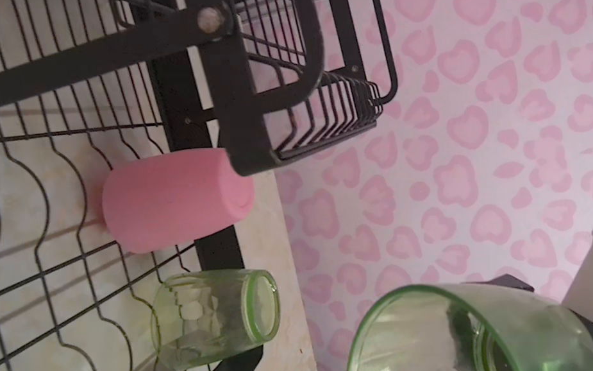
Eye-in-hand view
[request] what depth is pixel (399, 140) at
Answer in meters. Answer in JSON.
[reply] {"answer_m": 0.765}
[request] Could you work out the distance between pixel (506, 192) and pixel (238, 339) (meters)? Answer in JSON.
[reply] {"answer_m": 0.532}
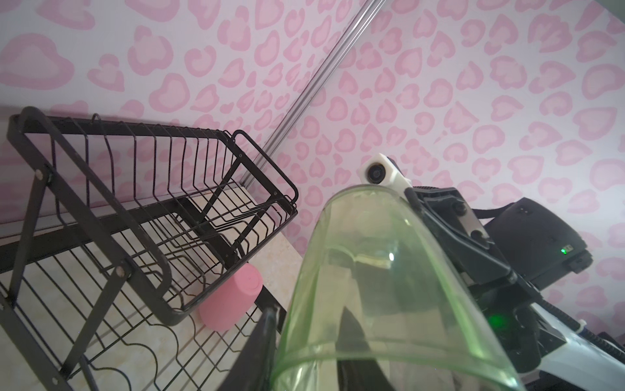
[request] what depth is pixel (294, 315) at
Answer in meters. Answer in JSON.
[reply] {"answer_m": 0.072}
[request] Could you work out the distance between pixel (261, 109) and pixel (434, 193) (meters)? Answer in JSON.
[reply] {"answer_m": 0.554}
